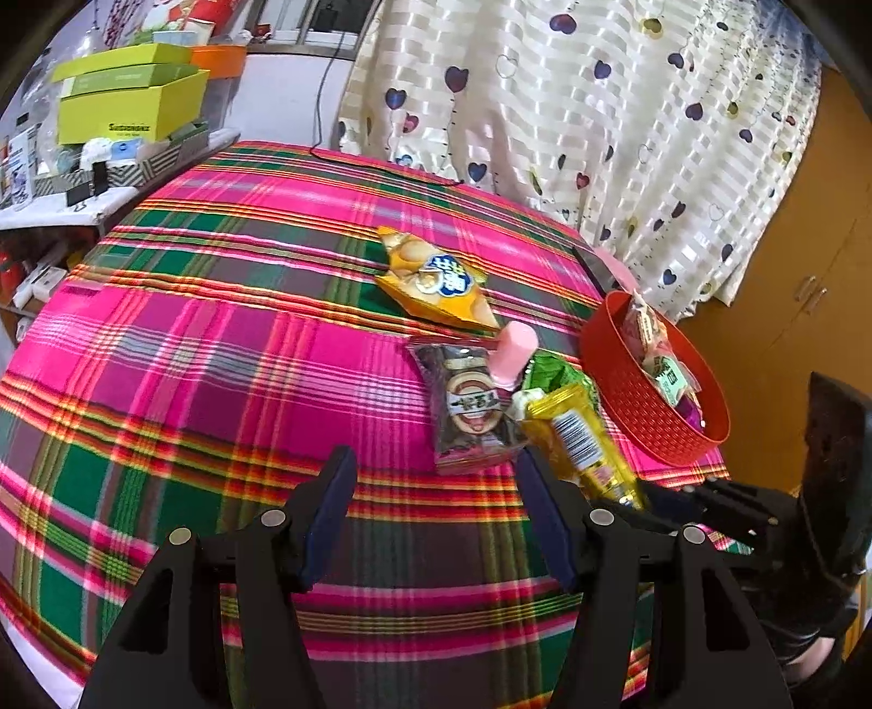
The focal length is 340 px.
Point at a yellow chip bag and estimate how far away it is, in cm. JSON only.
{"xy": [425, 279], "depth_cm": 24.0}
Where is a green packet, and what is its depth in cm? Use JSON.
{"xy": [549, 372], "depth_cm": 23.8}
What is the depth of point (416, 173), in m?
0.559
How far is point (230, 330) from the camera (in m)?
0.198
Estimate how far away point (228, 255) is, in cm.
24.4
